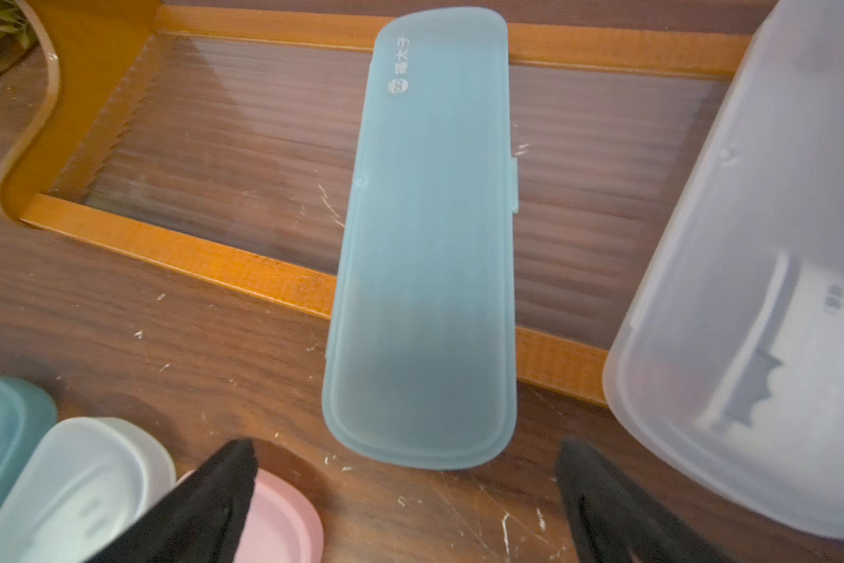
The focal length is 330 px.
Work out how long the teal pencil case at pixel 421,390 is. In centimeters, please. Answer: 23.0 cm
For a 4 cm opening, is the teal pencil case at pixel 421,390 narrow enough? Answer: nope
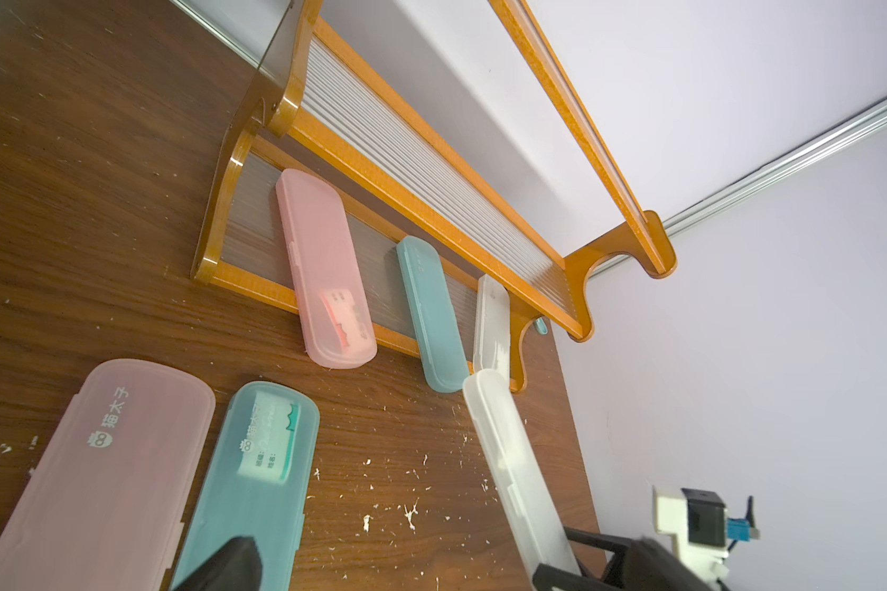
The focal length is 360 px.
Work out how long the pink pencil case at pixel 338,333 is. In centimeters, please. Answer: 22.5 cm
